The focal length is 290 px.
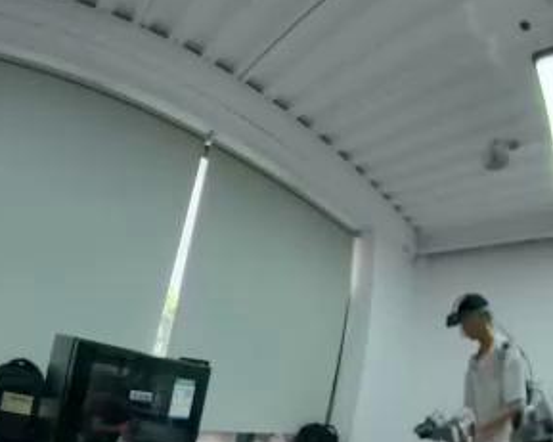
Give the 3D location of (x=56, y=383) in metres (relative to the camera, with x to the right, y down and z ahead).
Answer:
(-0.499, 0.358, 0.460)

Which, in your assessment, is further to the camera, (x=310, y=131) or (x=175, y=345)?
(x=310, y=131)

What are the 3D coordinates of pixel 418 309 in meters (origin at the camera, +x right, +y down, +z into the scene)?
(1.558, 0.833, 3.125)

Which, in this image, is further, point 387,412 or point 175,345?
point 387,412

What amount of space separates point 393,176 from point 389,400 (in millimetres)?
1952

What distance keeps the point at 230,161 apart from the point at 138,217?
80.0 cm

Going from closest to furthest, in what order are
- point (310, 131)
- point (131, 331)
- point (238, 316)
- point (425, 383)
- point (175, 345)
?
point (131, 331) < point (175, 345) < point (238, 316) < point (310, 131) < point (425, 383)

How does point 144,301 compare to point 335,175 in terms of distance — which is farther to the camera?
point 335,175

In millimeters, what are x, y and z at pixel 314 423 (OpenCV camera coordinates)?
(395, 1463, 1905)

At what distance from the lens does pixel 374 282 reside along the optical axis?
2588 mm

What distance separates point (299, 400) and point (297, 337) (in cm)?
48.4

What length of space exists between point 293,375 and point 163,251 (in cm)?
129.5

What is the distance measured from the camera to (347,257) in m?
2.736

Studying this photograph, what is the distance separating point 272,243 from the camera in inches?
83.21

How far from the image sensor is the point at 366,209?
2.722 m

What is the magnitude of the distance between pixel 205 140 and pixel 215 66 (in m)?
0.476

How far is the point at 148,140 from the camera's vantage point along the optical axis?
1.687 metres

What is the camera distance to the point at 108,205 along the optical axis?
1.389 meters

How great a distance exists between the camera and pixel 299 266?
224.9 centimetres

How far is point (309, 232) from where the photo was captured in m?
2.428

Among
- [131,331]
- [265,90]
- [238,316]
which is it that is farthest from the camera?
[265,90]

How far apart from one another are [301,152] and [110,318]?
1727 millimetres

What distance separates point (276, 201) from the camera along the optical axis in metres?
2.260
